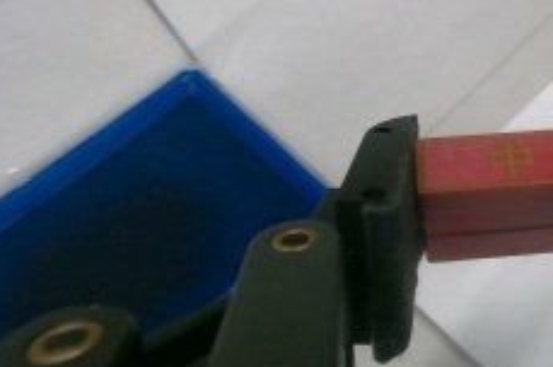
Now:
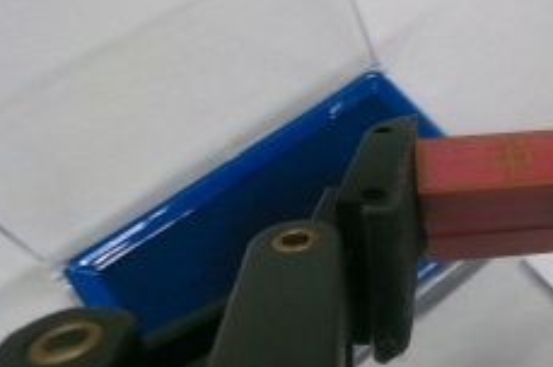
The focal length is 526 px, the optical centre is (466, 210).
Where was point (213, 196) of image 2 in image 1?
[0, 230]
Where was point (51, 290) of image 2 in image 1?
out of view
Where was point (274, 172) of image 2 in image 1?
[75, 195]
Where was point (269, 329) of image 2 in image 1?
on the gripper
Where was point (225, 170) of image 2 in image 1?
[12, 198]
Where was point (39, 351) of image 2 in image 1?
on the gripper
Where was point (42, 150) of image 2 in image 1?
out of view
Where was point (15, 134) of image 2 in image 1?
out of view
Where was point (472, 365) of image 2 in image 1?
out of view
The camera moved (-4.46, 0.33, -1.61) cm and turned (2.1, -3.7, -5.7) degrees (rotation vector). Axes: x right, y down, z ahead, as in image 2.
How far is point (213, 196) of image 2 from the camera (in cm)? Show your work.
In image 1: (0, 230)
Lens distortion: small
Corrected for the turn = (0, 230) rotated by (-2.1, 3.7, 5.7) degrees = (57, 205)
Parallax in x = 57 - 213 = -156 px
Pixels from centre = 57 - 466 = -409 px
Depth = (focal length · move right - pixels from centre · move ahead) / parallax = (526 · (-4.46) - (-409) · (-1.61)) / (-156) = (-2345.96 - 658.49) / (-156) = -3004.45 / (-156) = 19.3 cm
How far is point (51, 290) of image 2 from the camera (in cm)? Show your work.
In image 1: out of view, so can't triangulate
Depth ≈ 18.5 cm
